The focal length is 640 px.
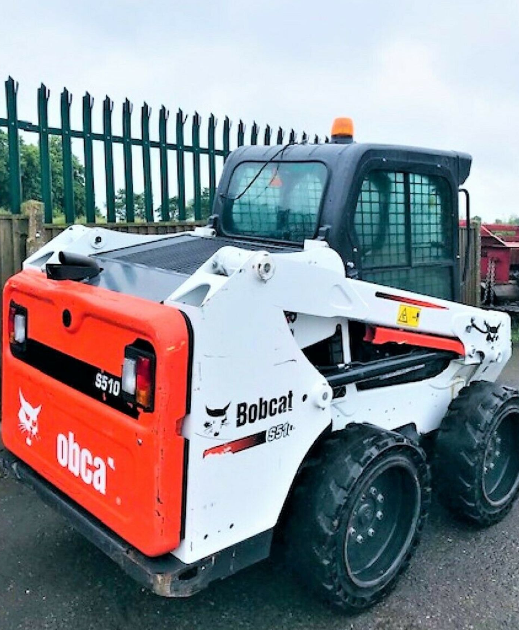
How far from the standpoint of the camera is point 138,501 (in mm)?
2306

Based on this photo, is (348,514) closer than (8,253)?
Yes

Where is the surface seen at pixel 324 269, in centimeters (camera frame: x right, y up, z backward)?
(27, 19, -263)

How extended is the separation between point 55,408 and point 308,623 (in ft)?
4.65

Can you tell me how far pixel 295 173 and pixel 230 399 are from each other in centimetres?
145

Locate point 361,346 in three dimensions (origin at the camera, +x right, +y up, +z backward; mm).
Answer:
(492, -150, -3062)

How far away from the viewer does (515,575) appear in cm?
311

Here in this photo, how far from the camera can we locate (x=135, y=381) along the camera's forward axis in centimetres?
226

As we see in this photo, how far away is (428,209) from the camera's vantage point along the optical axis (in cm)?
356

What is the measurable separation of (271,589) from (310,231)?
170cm

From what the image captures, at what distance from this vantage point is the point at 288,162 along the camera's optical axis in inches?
131

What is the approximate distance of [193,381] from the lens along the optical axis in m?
2.20

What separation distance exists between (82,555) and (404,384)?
1.84m

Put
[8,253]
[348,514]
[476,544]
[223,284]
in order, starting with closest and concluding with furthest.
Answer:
[223,284] < [348,514] < [476,544] < [8,253]

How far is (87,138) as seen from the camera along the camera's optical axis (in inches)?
181

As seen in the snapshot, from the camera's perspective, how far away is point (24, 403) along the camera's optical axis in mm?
2992

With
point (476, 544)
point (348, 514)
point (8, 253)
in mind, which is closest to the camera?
point (348, 514)

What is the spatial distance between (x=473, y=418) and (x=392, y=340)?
76 cm

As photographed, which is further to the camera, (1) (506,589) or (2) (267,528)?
(1) (506,589)

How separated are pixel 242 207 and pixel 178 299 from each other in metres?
1.40

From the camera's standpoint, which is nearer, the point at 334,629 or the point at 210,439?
the point at 210,439

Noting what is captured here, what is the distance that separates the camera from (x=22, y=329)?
9.88ft

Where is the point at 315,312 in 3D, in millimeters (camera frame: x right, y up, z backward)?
(230, 11, -2608)
